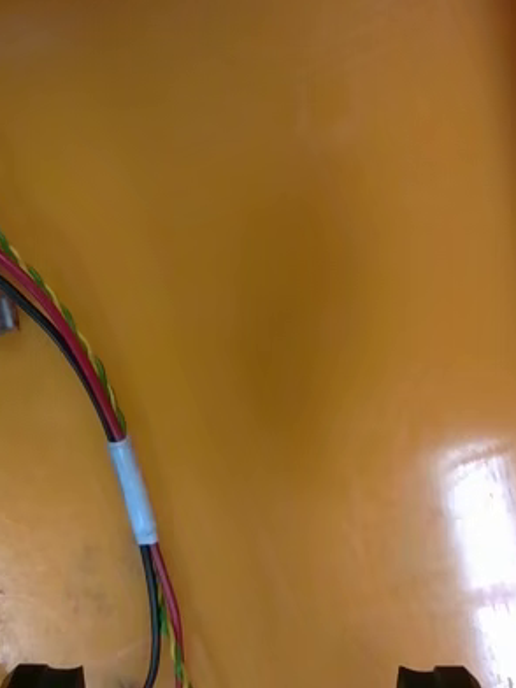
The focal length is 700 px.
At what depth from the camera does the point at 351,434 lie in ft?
0.444

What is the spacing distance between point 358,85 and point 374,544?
88mm

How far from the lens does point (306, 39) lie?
0.118 meters

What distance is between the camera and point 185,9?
118 millimetres

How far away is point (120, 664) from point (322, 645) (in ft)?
0.148

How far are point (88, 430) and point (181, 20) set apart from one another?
7.8 cm

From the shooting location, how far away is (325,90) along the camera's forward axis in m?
0.120

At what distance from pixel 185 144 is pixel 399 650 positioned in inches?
4.41

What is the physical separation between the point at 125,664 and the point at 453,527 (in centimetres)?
7.8

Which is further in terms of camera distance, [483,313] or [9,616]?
[9,616]

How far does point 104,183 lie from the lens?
0.125 metres

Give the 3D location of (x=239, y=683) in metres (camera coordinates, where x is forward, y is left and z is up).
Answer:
(0.151, 0.004, -0.075)

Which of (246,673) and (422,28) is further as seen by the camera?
(246,673)

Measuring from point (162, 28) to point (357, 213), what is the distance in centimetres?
4.6

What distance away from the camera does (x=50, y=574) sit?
0.147 meters

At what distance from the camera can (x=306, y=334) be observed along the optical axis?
0.429 feet

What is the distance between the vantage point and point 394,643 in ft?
0.481

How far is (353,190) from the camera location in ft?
0.407

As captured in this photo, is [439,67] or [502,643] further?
[502,643]

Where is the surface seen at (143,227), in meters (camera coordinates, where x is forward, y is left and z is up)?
(0.127, 0.021, 0.021)

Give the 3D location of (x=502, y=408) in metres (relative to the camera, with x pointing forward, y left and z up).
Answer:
(0.133, -0.047, -0.012)
